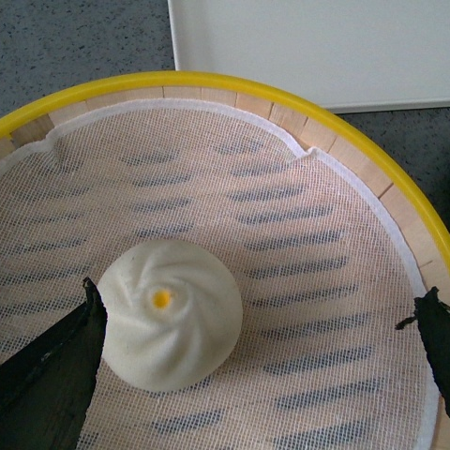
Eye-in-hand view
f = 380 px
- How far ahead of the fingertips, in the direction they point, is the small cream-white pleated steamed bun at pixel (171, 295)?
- 0.8 inches
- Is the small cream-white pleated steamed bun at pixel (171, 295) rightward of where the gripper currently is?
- No
